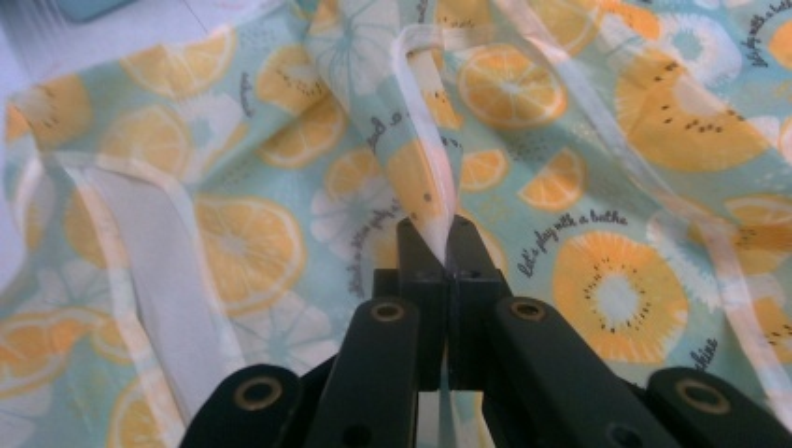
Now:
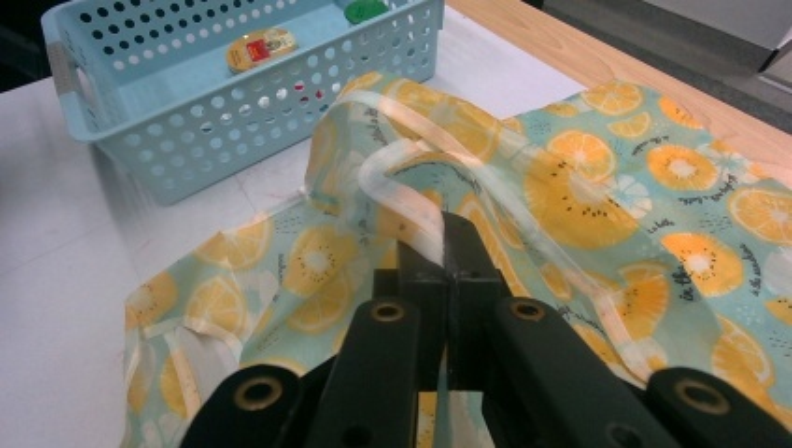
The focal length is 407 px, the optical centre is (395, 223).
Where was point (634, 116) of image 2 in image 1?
out of view
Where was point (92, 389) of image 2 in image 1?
out of view
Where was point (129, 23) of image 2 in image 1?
out of view
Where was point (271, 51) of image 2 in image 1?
out of view
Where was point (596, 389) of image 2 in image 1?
on the gripper
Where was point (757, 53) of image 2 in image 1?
out of view
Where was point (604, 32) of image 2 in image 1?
out of view
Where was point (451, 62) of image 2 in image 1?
out of view
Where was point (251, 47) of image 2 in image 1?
out of view
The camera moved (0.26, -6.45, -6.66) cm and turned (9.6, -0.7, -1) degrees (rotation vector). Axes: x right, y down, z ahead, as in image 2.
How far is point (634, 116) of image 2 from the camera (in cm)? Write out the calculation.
In image 1: out of view, so can't triangulate
Depth by eye ≈ 32.3 cm
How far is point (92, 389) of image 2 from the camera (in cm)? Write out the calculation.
In image 1: out of view, so can't triangulate
Depth by eye ≈ 24.1 cm
